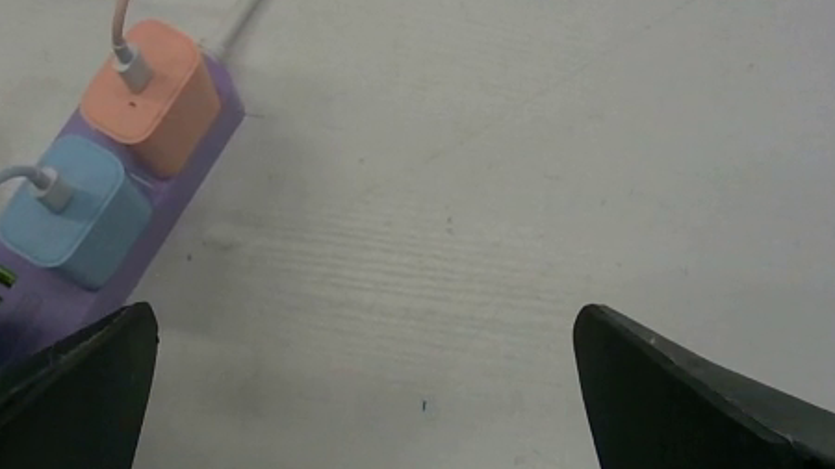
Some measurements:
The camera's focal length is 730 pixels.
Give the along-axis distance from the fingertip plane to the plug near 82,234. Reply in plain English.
Projected onto the approach axis, the distance from the fingertips to the plug near 82,234 comes to 6.8 cm.

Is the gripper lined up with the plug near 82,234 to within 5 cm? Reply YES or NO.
NO

